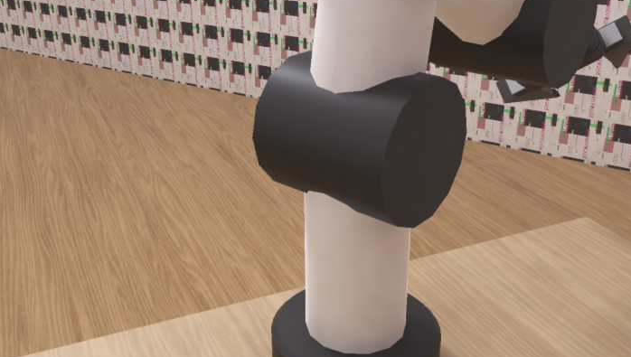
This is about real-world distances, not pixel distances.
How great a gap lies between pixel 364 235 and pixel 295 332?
9.9 centimetres

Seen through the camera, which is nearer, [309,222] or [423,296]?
[309,222]

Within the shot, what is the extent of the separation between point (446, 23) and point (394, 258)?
161mm

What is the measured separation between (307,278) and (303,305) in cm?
5.0

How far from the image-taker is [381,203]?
37.2cm

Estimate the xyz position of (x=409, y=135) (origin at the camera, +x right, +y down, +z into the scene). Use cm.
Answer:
(5.1, -2.3, 37.2)

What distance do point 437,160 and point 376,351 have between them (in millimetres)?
133

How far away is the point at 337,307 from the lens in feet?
1.429

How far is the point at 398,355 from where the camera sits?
1.460 ft

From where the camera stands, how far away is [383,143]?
35.8cm

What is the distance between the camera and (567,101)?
8.414 ft

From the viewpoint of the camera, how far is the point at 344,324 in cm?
43.8

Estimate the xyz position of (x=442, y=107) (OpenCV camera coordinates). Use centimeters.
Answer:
(7.2, -4.0, 39.1)

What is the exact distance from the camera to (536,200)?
232.2 cm

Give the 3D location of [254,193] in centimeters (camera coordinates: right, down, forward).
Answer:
(-21.0, 5.3, 237.4)

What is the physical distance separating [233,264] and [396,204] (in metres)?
1.612

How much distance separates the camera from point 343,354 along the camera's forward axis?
1.462 ft

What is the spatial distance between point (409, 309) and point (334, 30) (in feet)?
0.702

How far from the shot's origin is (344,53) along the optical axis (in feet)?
1.239
